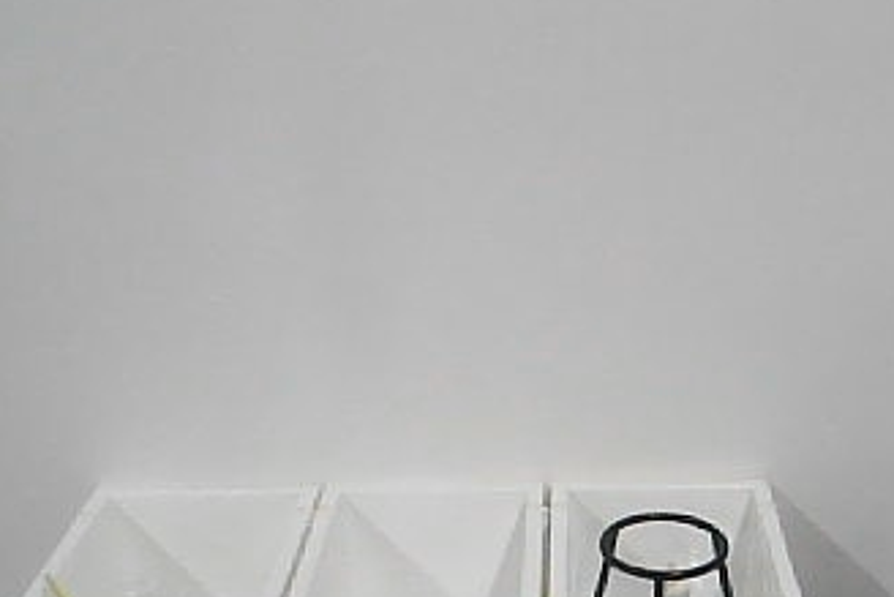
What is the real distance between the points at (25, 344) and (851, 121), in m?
0.57
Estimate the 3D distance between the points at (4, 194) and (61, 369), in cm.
12.0
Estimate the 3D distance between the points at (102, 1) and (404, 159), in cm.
20.2
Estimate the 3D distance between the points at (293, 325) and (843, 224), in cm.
37.0
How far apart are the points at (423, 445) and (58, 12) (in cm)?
35.3
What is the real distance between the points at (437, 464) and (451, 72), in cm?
26.7
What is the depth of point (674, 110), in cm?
84.7
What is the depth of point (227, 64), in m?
0.83
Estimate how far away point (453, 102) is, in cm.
84.0
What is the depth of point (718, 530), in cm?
94.8
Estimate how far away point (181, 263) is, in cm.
87.5
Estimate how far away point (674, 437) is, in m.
0.94
